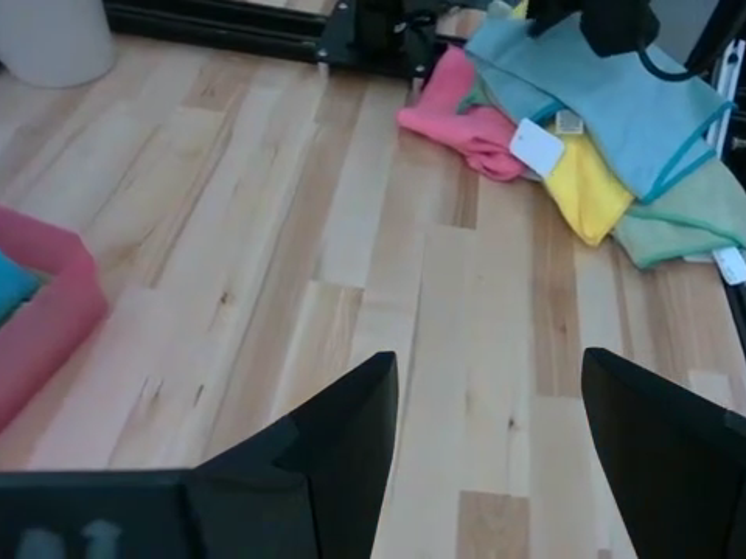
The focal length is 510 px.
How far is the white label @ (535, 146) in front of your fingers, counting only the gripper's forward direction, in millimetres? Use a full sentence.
The forward offset of the white label @ (535, 146) from the gripper's fingertips along the gripper's pointing direction is 384mm.
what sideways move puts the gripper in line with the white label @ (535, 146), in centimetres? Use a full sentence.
Measured left/right from the fingertips, the white label @ (535, 146) sits 7.5cm to the right.
